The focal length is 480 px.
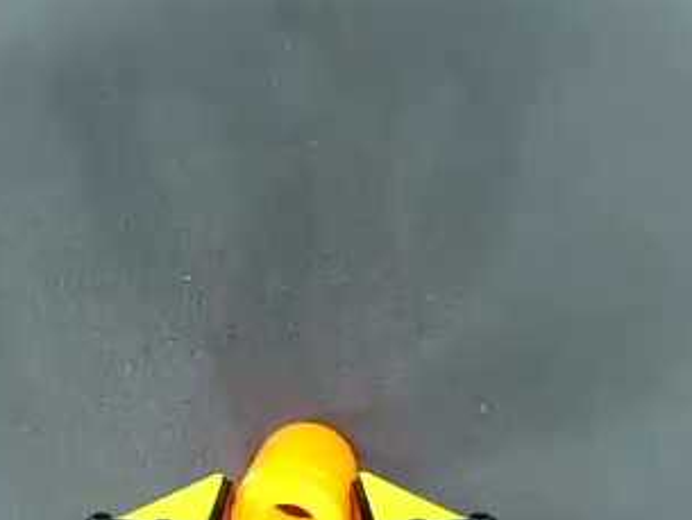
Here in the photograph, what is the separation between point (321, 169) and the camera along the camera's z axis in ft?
0.514

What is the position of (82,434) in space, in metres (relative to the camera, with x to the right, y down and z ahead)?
(-0.088, 0.058, 0.136)

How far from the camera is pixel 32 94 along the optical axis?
0.160m

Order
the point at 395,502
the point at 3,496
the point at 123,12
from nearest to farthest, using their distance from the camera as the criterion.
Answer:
the point at 395,502
the point at 3,496
the point at 123,12

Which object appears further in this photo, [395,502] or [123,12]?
[123,12]

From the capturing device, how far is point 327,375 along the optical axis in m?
0.144

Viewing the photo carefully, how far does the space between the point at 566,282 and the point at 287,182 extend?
10.0cm

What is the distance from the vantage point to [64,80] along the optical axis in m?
0.161

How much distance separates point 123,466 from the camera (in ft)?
0.443

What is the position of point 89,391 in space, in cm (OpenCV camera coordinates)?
(-8.5, 4.3, 13.9)

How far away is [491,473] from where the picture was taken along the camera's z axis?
14.0 centimetres

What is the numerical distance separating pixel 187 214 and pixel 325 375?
6.9 cm

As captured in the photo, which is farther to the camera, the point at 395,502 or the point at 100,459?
the point at 100,459

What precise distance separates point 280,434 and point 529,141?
13.1 cm

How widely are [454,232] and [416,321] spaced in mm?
32

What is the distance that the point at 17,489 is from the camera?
130 millimetres

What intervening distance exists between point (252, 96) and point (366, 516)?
138 millimetres

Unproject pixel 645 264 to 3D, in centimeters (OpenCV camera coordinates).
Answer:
(11.3, -0.1, 15.6)

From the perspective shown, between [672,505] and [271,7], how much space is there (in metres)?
0.251

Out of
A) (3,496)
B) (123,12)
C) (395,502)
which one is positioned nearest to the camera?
(395,502)

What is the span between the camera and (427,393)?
0.473 ft

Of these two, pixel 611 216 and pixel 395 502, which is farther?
pixel 611 216

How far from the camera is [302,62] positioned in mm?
164
